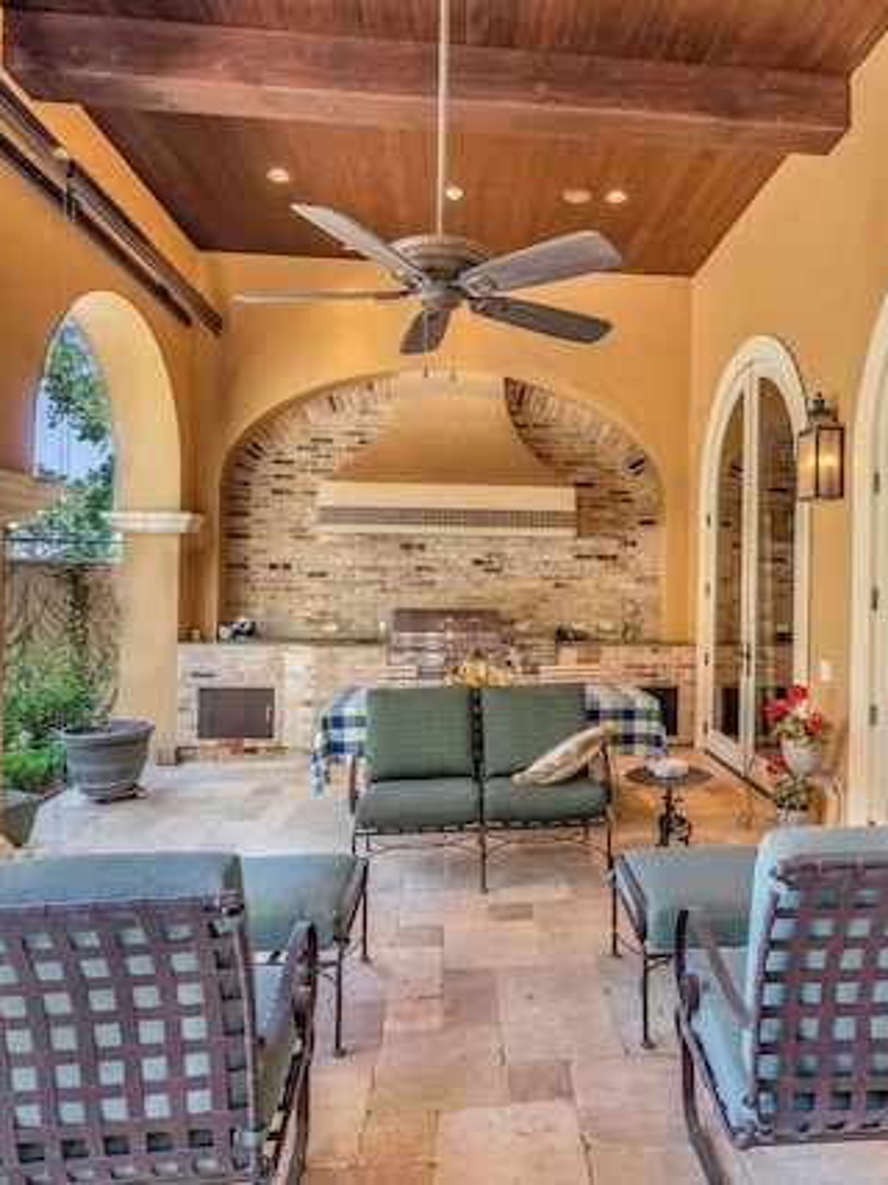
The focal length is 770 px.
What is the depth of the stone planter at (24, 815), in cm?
401.4
